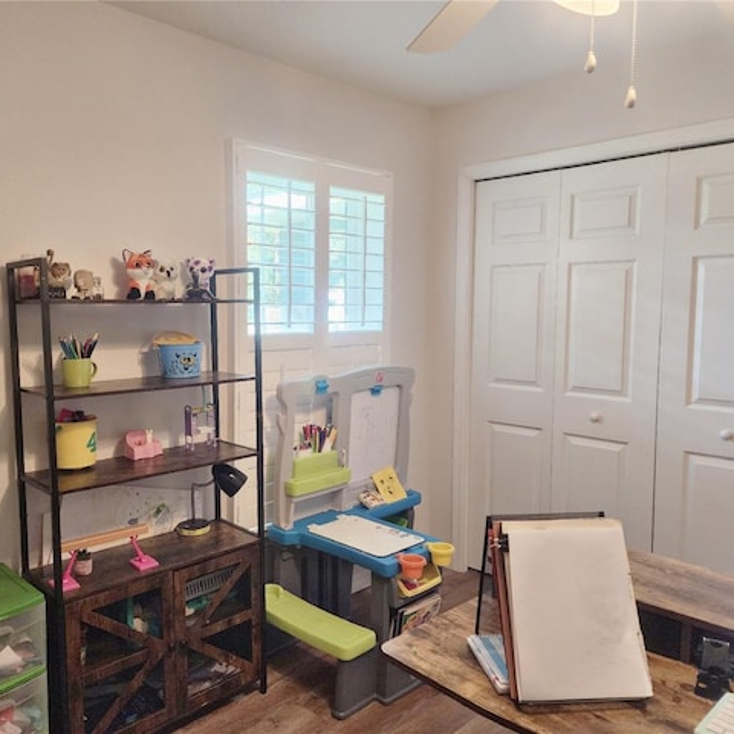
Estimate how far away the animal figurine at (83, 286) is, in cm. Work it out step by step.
Opposite edges: (84, 269), (84, 300)
True size ≈ 9.8 cm
Apparent size = 300 − 269 = 31 px
Focal length ≈ 660 px
Depth = focal length × true size ÷ apparent size = 660 × 9.8 ÷ 31 = 208.6 cm
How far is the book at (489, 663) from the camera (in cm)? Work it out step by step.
Opposite edges: (489, 633), (499, 693)
True size ≈ 13.1 cm
Apparent size = √((499 − 489)² + (693 − 633)²) = 61 px
Depth = focal length × true size ÷ apparent size = 660 × 13.1 ÷ 61 = 141.7 cm
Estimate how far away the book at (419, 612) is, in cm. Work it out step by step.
Opposite edges: (392, 626), (441, 602)
True size ≈ 21.1 cm
Apparent size = √((441 − 392)² + (626 − 602)²) = 55 px
Depth = focal length × true size ÷ apparent size = 660 × 21.1 ÷ 55 = 253.2 cm
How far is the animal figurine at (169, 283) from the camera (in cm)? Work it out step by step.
Opposite edges: (167, 262), (167, 301)
True size ≈ 13.5 cm
Apparent size = 301 − 262 = 39 px
Depth = focal length × true size ÷ apparent size = 660 × 13.5 ÷ 39 = 228.5 cm
